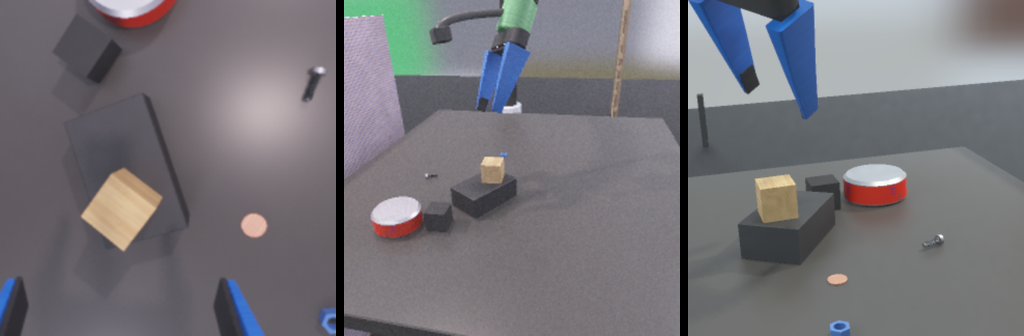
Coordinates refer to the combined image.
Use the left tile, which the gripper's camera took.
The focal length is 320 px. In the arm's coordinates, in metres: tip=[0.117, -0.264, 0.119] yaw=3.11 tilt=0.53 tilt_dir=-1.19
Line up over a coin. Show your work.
Coin: pixel (253, 224)
Going straight down, the gripper lands at: (160, 211)
Gap right in the picture ≈ 0.075 m
Gap up in the picture ≈ -0.016 m
Picture right, in the arm's axes = (cos(yaw), sin(yaw)) = (cos(3.11), sin(3.11)) = (-1.000, 0.032)
Picture up, in the arm's axes = (-sin(yaw), cos(yaw)) = (-0.032, -1.000)
Move = gap right × picture right + gap up × picture up = 0.075 × (-1.000, 0.032) + (-0.016) × (-0.032, -1.000) = (-0.074, 0.018) m
New position = tip + move = (0.117, -0.264) + (-0.074, 0.018) = (0.043, -0.246) m
Length of the move = √((-0.074)² + 0.018²) = 0.076 m
Lined up before the move (within 0.02 m)? 0.076 ≥ 0.02, so no
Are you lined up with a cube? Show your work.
Cube: pixel (121, 208)
Going straight down, the gripper lands at: (160, 211)
Gap right in the picture ≈ -0.022 m
Gap up in the picture ≈ 0.011 m
Picture right, in the arm's axes = (cos(yaw), sin(yaw)) = (cos(3.11), sin(3.11)) = (-1.000, 0.032)
Picture up, in the arm's axes = (-sin(yaw), cos(yaw)) = (-0.032, -1.000)
Move = gap right × picture right + gap up × picture up = -0.022 × (-1.000, 0.032) + 0.011 × (-0.032, -1.000) = (0.022, -0.012) m
New position = tip + move = (0.117, -0.264) + (0.022, -0.012) = (0.139, -0.276) m
Length of the move = √(0.022² + (-0.012)²) = 0.025 m
Lined up (within 0.02 m)? 0.025 ≥ 0.02, so no
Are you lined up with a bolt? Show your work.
Bolt: pixel (314, 81)
Going straight down, the gripper lands at: (160, 211)
Gap right in the picture ≈ 0.115 m
Gap up in the picture ≈ 0.103 m
Picture right, in the arm's axes = (cos(yaw), sin(yaw)) = (cos(3.11), sin(3.11)) = (-1.000, 0.032)
Picture up, in the arm's axes = (-sin(yaw), cos(yaw)) = (-0.032, -1.000)
Move = gap right × picture right + gap up × picture up = 0.115 × (-1.000, 0.032) + 0.103 × (-0.032, -1.000) = (-0.118, -0.099) m
New position = tip + move = (0.117, -0.264) + (-0.118, -0.099) = (-0.001, -0.363) m
Length of the move = √((-0.118)² + (-0.099)²) = 0.154 m
Lined up (within 0.02 m)? 0.154 ≥ 0.02, so no
